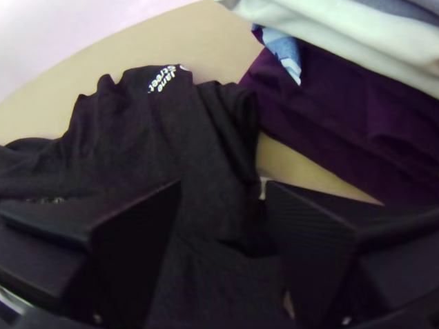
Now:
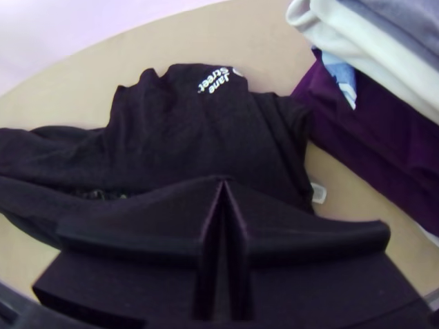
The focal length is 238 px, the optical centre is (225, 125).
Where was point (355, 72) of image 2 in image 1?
[296, 43]
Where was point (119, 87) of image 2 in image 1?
[80, 95]
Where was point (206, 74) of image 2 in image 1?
[155, 74]
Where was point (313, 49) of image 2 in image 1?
[253, 30]
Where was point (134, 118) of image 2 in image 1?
[89, 123]
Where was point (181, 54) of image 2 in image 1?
[139, 61]
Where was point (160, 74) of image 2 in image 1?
[116, 81]
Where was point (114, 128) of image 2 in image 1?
[71, 134]
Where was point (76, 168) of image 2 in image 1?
[39, 176]
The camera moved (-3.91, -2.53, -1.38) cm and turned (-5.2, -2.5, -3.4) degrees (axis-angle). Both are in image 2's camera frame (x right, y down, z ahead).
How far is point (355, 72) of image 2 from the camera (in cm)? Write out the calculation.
In image 1: (296, 43)
Lens distortion: too large to triangulate
Estimated depth ≈ 16.0 cm
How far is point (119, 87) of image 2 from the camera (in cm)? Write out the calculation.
In image 1: (80, 95)
Lens distortion: too large to triangulate
Estimated depth ≈ 29.1 cm
